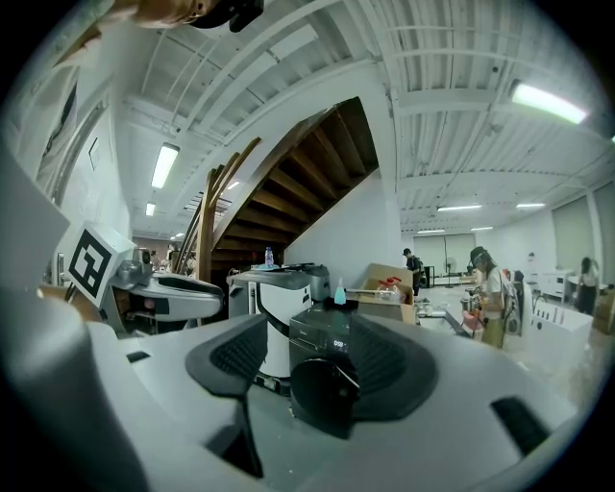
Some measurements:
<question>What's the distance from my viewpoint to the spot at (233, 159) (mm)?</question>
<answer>1425 millimeters.</answer>
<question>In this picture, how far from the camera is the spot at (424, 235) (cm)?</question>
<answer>511.4 centimeters.</answer>
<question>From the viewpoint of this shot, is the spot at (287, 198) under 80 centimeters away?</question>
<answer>No.</answer>
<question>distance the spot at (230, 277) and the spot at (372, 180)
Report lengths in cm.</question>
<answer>221.1 centimeters.</answer>
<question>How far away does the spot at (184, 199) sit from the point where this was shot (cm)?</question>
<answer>234.9 centimeters.</answer>
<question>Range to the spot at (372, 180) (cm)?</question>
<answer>196.0 centimeters.</answer>
